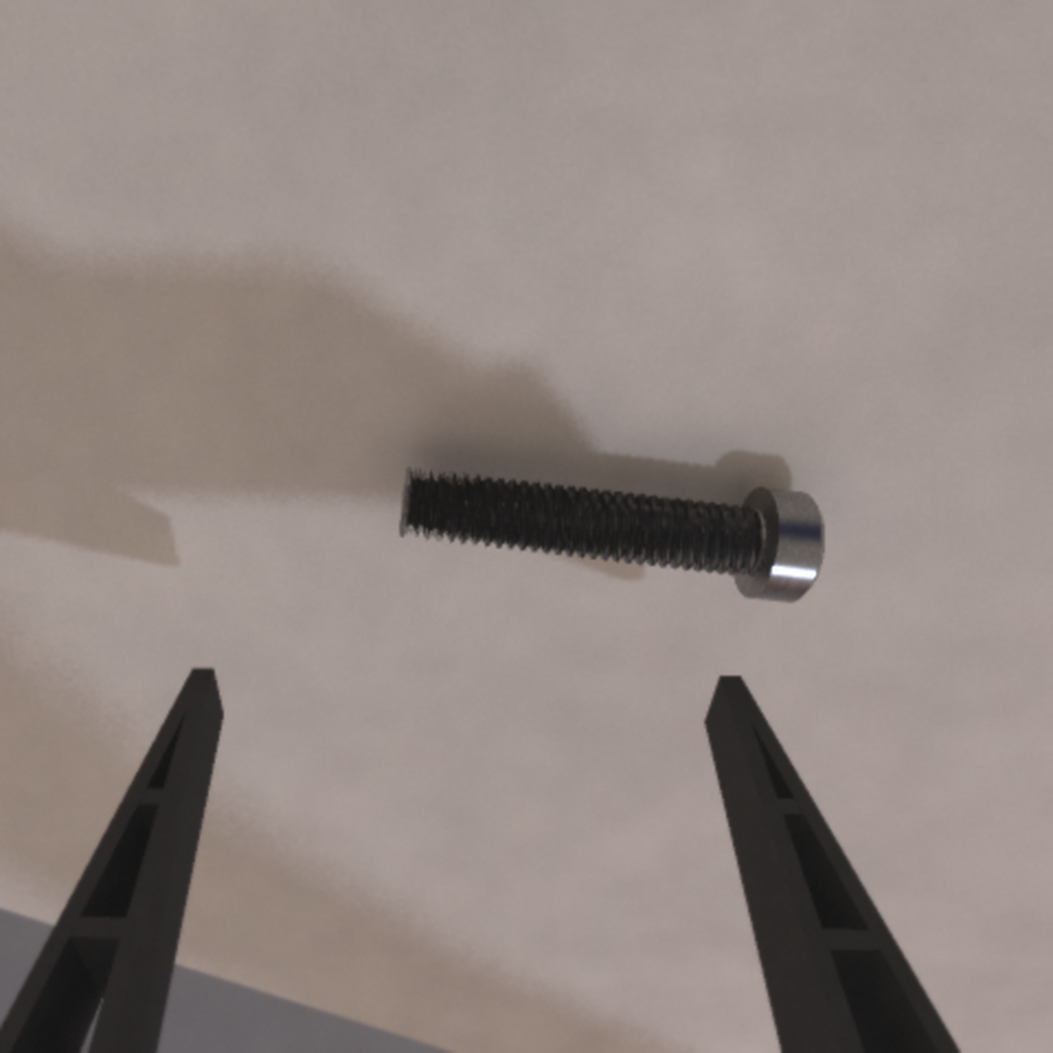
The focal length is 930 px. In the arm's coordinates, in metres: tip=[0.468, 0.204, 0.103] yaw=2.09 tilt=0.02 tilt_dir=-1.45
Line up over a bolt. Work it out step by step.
Bolt: at (630, 527)
Where the gripper would land: (465, 577)
Error right in the picture ≈ 0.026 m
Error up in the picture ≈ 0.023 m
Picture right, in the arm's axes = (cos(yaw), sin(yaw)) = (cos(2.09), sin(2.09)) = (-0.496, 0.868)
Picture up, in the arm's axes = (-sin(yaw), cos(yaw)) = (-0.868, -0.496)
Move = error right × picture right + error up × picture up = 0.026 × (-0.496, 0.868) + 0.023 × (-0.868, -0.496) = (-0.033, 0.011) m
Target = tip + move = (0.468, 0.204) + (-0.033, 0.011) = (0.435, 0.215) m
Length of the move = √((-0.033)² + 0.011²) = 0.035 m
Already lined up (within 0.02 m)? 0.035 ≥ 0.02, so no
